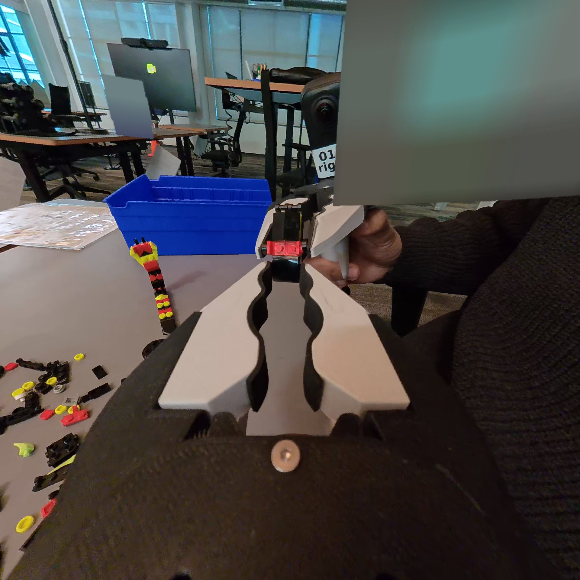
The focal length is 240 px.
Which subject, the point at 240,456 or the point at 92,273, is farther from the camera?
the point at 92,273

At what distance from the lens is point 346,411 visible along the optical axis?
67 millimetres

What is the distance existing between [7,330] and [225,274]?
27.1cm

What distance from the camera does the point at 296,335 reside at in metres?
0.32

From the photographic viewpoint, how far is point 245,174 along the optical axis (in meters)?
4.33

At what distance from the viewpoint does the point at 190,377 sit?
0.231 ft

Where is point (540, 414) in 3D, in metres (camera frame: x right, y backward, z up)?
(0.143, -0.140, -0.071)

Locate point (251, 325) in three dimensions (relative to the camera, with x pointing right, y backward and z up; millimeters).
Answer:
(-14, -90, -13)

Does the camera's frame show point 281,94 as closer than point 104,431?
No

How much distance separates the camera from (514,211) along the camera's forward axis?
0.941 ft

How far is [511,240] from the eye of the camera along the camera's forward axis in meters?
0.29

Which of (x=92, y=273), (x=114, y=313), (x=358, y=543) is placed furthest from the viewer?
(x=92, y=273)

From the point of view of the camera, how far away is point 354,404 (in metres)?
0.07

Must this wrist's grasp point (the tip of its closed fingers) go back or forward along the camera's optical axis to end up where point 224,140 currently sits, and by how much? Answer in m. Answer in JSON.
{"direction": "forward", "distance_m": 3.139}

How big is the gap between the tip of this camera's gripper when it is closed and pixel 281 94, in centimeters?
166.5

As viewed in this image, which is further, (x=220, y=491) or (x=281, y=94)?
(x=281, y=94)

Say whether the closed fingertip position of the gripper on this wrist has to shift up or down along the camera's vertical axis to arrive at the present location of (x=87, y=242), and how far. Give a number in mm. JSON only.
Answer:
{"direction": "up", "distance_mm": 80}

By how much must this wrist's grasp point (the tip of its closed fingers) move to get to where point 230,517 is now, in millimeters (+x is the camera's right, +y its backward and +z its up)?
(-10, 111, -54)

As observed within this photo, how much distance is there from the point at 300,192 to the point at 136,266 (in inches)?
13.31

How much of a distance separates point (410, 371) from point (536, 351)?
15.3cm

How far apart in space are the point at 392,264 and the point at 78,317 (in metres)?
0.40

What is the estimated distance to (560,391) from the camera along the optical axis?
0.14 meters

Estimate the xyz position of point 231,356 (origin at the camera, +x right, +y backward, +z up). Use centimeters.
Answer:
(-1.9, -7.7, -2.1)

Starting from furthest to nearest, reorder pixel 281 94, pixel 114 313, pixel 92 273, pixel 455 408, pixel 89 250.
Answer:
pixel 281 94, pixel 89 250, pixel 92 273, pixel 114 313, pixel 455 408

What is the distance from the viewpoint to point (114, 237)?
1.658 ft

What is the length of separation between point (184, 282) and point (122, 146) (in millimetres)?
2692

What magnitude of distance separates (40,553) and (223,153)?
3.75m
